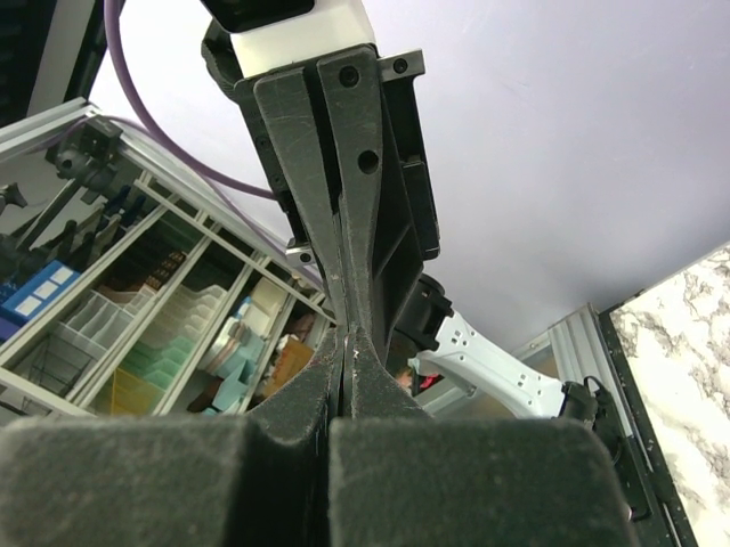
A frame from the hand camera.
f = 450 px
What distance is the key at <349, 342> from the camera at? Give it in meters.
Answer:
0.126
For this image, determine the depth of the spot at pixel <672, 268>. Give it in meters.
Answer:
0.772
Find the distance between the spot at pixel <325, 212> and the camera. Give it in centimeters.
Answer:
17.8
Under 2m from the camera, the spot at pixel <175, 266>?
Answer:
No.
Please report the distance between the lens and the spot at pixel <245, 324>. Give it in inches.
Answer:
98.1
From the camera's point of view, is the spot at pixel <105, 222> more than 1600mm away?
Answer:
Yes.
